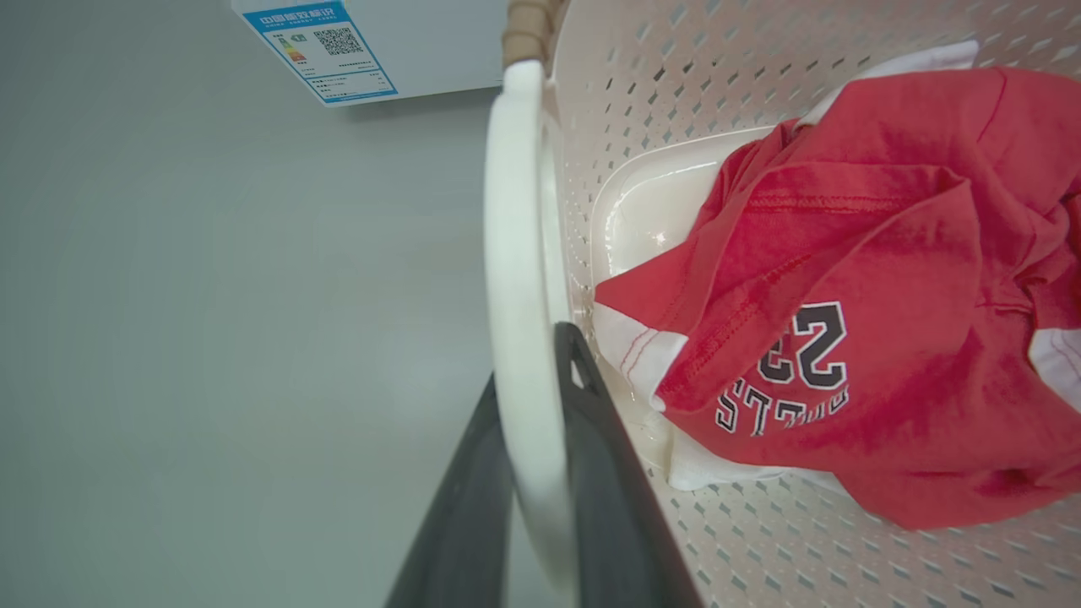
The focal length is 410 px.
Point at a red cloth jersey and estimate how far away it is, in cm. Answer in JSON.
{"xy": [846, 336], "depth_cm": 14.4}
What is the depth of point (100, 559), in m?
0.27
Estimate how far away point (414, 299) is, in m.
0.29
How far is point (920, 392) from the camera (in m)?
0.15
